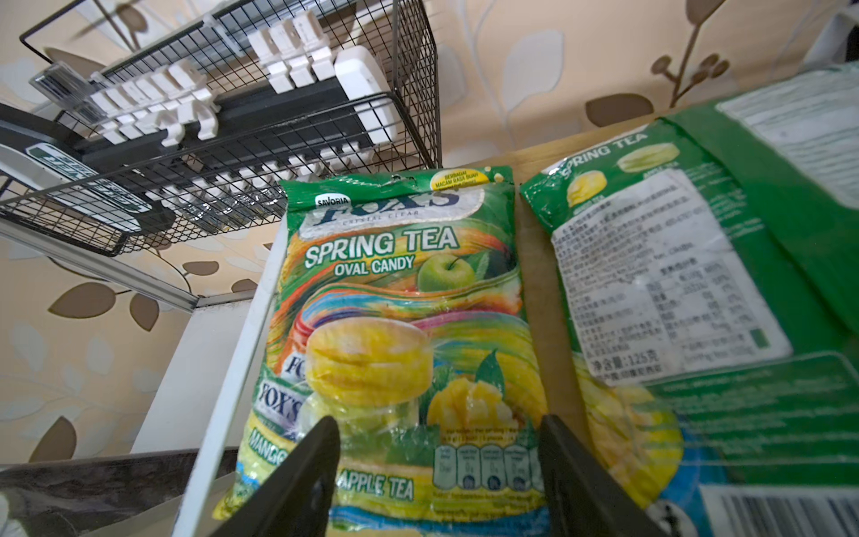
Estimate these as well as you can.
sideways and up-down TCP shift to the crinkly green-and-yellow snack packet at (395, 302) = left by 0.017 m; up by 0.018 m
the white-framed wooden rack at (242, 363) side relative to gripper (left/right) = left
the white-framed wooden rack depth value = 0.143 m
camera-to-crinkly green-and-yellow snack packet distance = 0.123 m
